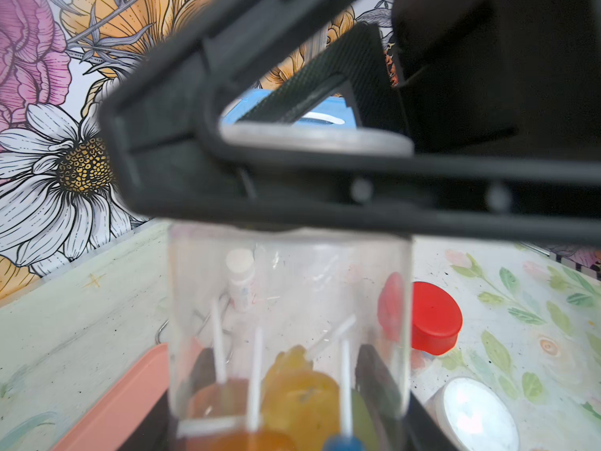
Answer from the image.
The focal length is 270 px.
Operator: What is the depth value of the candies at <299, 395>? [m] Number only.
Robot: 0.065
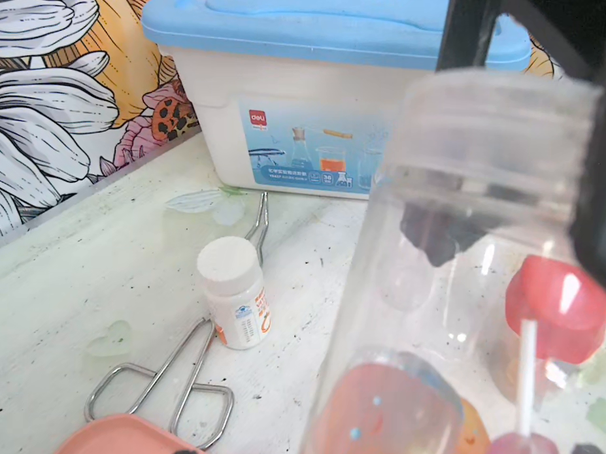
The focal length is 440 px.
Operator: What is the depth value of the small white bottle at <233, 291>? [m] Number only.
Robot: 0.336
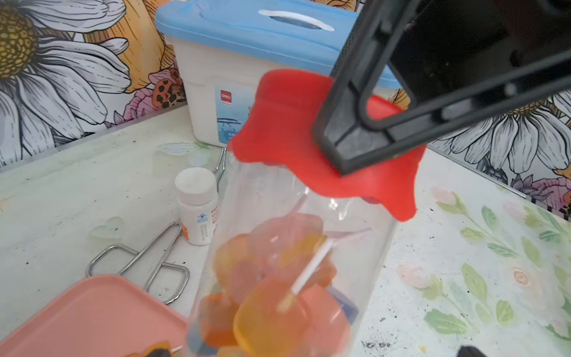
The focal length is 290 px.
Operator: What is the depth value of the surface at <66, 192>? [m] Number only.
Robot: 0.414
